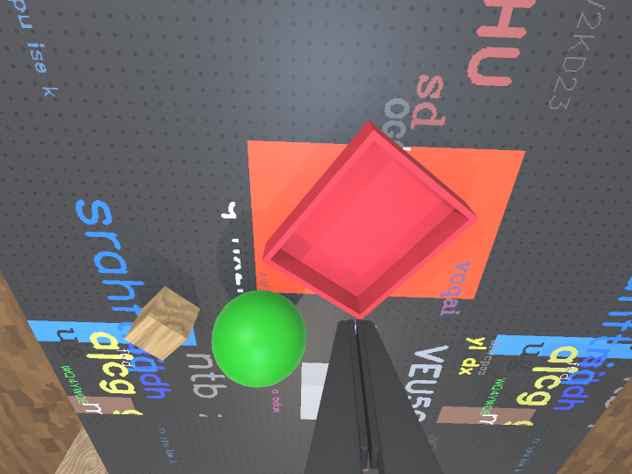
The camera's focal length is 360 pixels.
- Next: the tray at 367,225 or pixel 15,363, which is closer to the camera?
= tray at 367,225
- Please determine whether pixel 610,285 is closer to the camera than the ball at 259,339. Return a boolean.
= false
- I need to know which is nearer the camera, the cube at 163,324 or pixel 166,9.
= pixel 166,9
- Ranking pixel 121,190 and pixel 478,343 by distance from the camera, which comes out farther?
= pixel 478,343
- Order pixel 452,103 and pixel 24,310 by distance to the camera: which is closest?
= pixel 452,103
